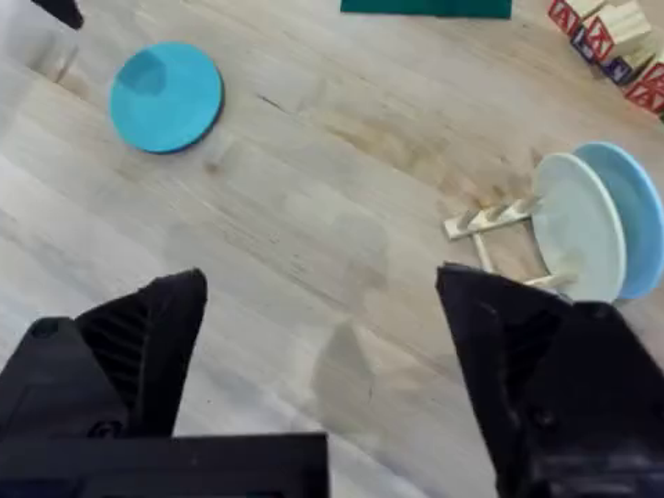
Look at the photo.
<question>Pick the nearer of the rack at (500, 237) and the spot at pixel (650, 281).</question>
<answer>The nearer one is the spot at pixel (650, 281).</answer>
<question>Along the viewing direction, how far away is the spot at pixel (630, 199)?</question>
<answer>33.8 cm from the camera.</answer>
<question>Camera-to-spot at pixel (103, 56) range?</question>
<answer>Roughly 51.3 cm from the viewpoint.</answer>
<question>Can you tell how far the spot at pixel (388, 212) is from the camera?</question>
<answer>The camera is 45.3 cm from the spot at pixel (388, 212).</answer>
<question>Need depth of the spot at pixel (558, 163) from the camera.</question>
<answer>The depth is 36.0 cm.</answer>
